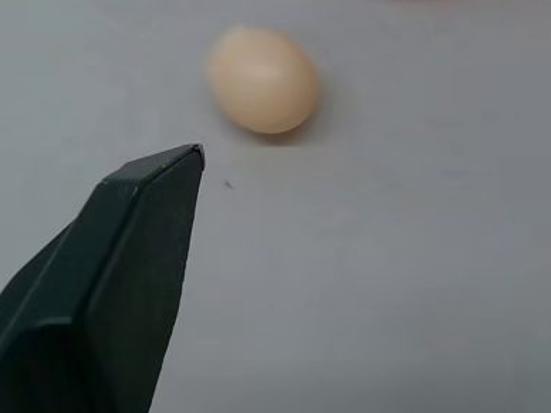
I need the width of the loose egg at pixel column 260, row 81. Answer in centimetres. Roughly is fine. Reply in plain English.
Probably around 5 centimeters.
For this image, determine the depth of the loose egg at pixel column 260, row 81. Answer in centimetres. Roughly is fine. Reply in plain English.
21 centimeters, roughly.
